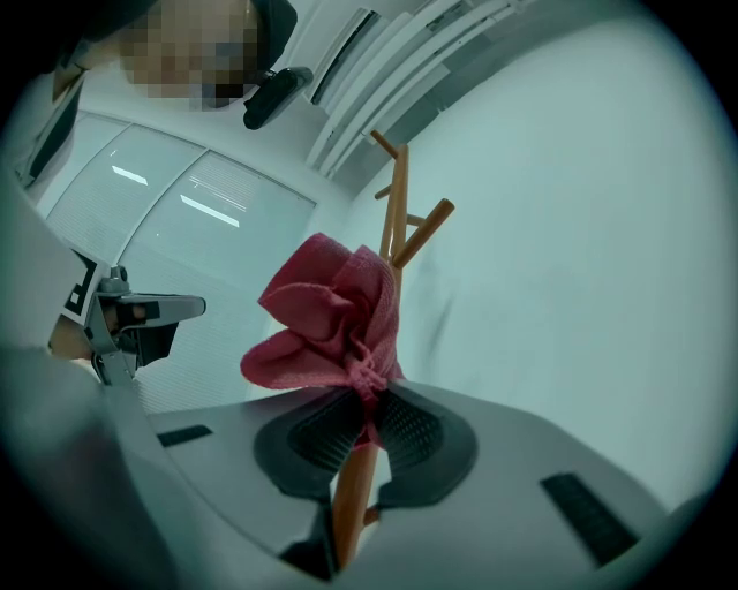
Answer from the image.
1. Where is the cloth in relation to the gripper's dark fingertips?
The cloth is pinched between the two dark fingertips.
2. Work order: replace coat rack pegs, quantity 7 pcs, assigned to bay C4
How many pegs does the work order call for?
7 pcs
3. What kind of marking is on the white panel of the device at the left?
A black and white square marker
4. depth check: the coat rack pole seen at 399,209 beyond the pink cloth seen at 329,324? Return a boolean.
true
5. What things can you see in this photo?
A pink cloth, a wooden coat rack, gripper jaws, another hand-held gripper, a person with a blurred face, glass panels and a pale wall.
